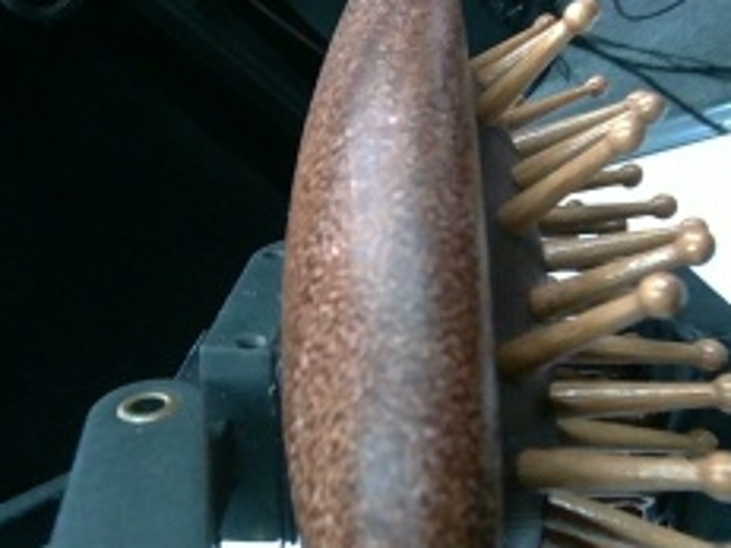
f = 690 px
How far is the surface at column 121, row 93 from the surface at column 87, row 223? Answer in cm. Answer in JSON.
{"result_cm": 29}
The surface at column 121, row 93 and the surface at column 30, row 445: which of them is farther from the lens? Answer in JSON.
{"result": "surface at column 121, row 93"}
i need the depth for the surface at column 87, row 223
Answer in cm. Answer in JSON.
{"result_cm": 134}
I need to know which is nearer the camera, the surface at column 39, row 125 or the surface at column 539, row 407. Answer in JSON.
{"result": "surface at column 539, row 407"}
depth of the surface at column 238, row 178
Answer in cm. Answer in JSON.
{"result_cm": 164}
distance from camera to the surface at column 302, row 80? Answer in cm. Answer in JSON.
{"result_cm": 156}
